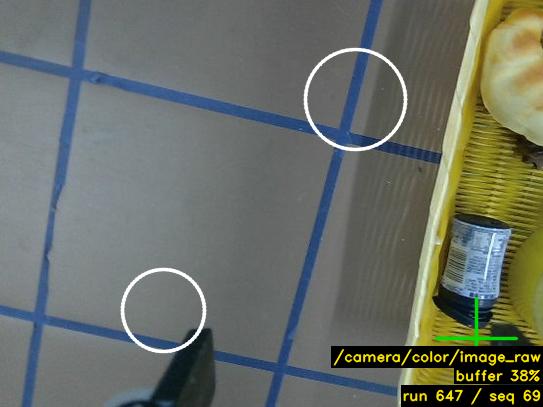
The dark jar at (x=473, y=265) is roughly 45mm across.
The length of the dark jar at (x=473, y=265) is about 90mm.
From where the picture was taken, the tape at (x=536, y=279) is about 378mm away.
